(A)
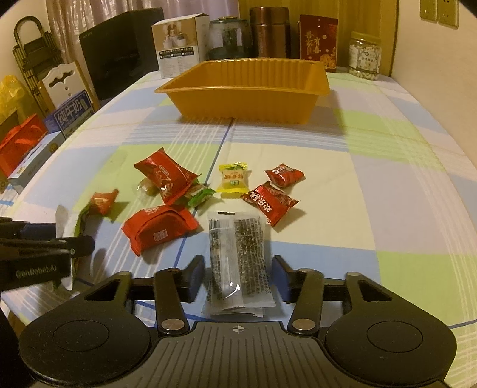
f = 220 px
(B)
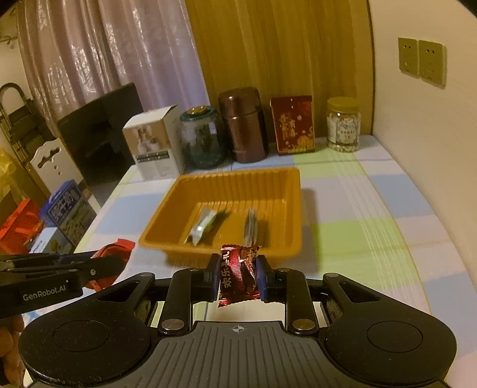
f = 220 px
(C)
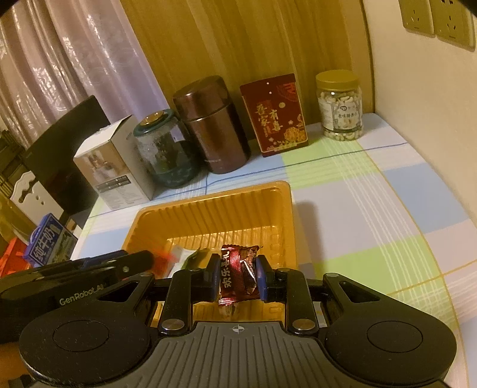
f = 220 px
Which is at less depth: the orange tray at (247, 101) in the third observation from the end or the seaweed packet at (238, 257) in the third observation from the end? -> seaweed packet
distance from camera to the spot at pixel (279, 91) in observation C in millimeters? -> 372
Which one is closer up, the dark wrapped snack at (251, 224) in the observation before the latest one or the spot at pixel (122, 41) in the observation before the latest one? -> dark wrapped snack at (251, 224) in the observation before the latest one
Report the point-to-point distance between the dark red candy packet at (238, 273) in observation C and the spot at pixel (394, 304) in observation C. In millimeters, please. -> 93
